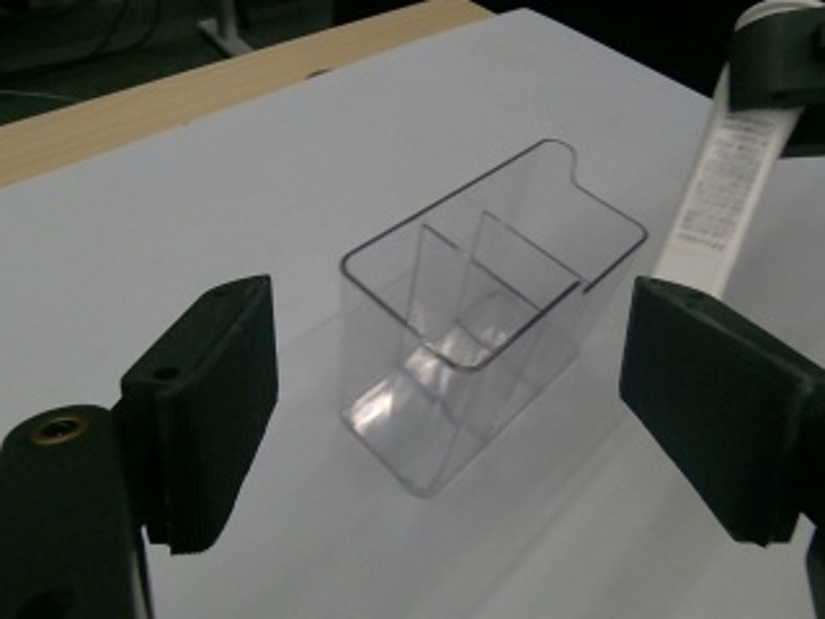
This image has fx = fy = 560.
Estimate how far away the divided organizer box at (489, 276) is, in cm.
25.3
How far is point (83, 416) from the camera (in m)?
0.070
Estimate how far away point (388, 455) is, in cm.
24.3
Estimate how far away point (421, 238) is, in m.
0.217
